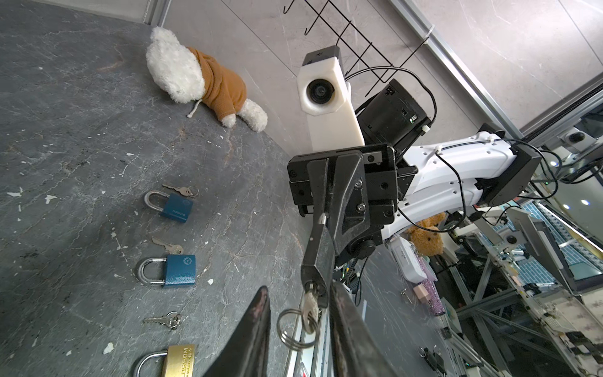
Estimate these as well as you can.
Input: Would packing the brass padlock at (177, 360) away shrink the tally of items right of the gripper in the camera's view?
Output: no
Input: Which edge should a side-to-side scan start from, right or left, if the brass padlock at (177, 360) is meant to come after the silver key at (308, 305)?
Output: right
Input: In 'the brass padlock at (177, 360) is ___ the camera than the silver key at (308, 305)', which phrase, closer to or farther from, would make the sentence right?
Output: farther from
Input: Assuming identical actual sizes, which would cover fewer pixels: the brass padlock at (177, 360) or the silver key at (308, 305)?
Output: the brass padlock
